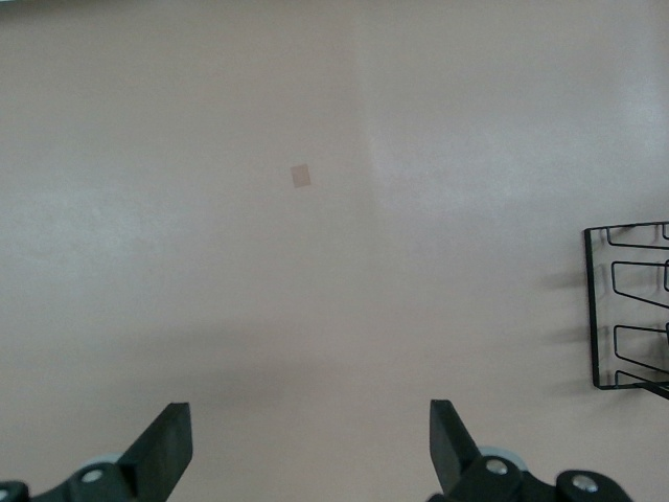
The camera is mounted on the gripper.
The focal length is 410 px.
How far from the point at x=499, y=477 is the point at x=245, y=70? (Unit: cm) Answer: Straight line: 58.4 centimeters.
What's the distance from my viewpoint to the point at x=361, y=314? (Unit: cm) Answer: Depth: 56.8 centimeters.
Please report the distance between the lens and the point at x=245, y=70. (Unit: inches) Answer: Roughly 22.1 inches.
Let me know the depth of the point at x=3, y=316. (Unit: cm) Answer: Roughly 57.6 centimeters from the viewpoint.
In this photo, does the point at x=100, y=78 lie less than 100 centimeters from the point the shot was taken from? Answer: Yes
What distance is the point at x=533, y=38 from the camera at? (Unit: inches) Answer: I'd say 21.8 inches.
